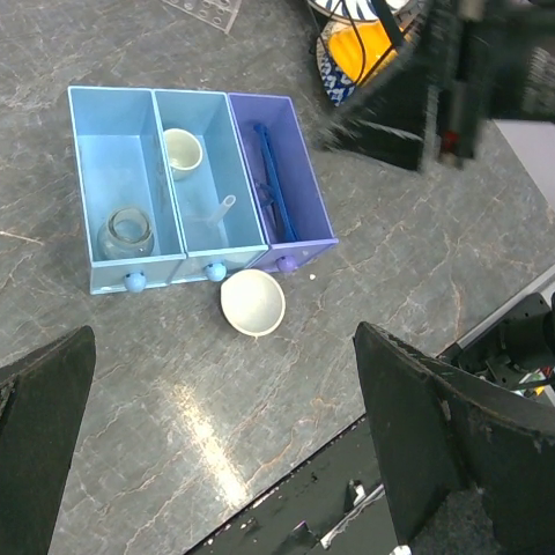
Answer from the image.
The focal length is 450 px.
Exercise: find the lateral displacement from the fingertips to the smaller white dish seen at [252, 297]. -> right: 0.025 m
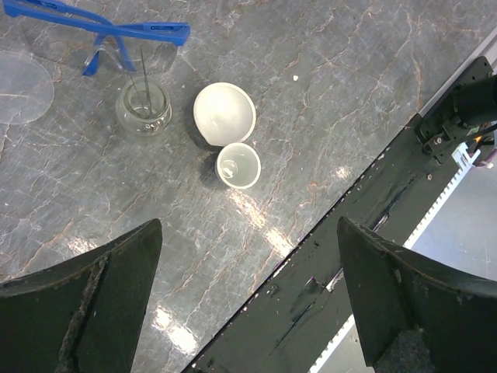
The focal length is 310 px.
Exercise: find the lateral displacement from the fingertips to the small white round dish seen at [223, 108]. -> left: 0.029 m
